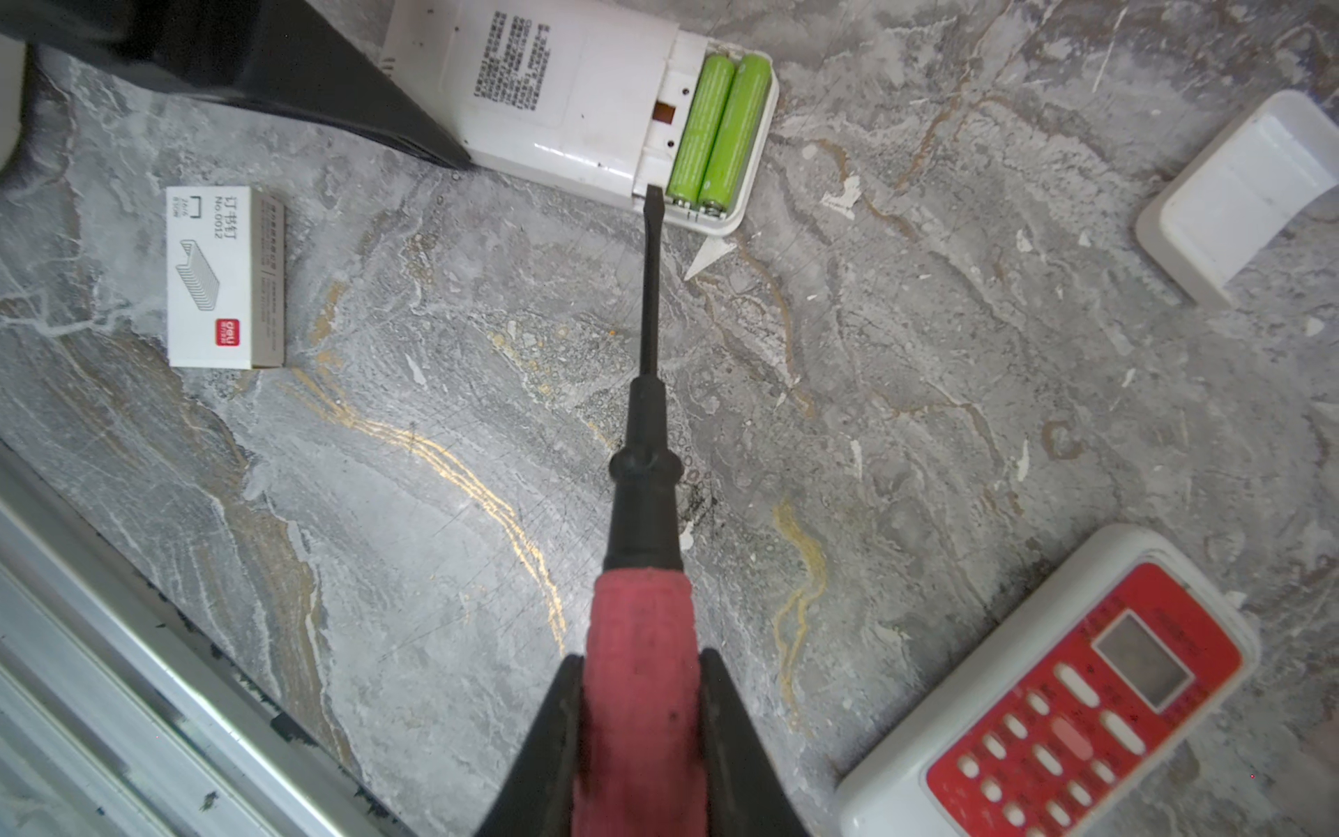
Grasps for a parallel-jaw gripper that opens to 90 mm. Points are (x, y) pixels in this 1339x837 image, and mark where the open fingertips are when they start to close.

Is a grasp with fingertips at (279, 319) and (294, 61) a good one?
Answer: No

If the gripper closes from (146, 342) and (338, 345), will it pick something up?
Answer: Yes

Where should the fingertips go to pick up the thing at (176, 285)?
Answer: [[250, 398], [260, 172]]

